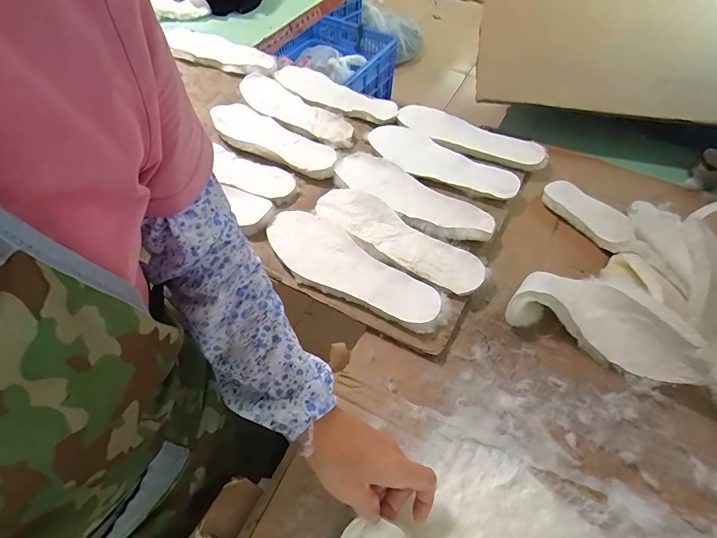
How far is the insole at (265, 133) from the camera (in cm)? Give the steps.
Edges: (209, 111), (332, 171)
Real span ~ 24.6 cm
Span in pixels = sqrt((332 - 209)**2 + (171 - 111)**2) = 137 px
Focal length ~ 390 px
Depth = focal length * real span / span in pixels = 390 * 24.6 / 137 = 70.0 cm
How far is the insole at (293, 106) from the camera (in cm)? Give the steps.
Edges: (239, 83), (352, 139)
Real span ~ 24.2 cm
Span in pixels = sqrt((352 - 239)**2 + (139 - 83)**2) = 126 px
Depth = focal length * real span / span in pixels = 390 * 24.2 / 126 = 74.9 cm
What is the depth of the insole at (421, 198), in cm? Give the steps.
Edges: (337, 160), (490, 239)
Real span ~ 27.3 cm
Span in pixels = sqrt((490 - 337)**2 + (239 - 160)**2) = 172 px
Depth = focal length * real span / span in pixels = 390 * 27.3 / 172 = 61.9 cm
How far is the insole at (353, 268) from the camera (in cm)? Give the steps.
Edges: (270, 223), (435, 329)
Real span ~ 26.6 cm
Span in pixels = sqrt((435 - 270)**2 + (329 - 223)**2) = 196 px
Depth = focal length * real span / span in pixels = 390 * 26.6 / 196 = 52.9 cm
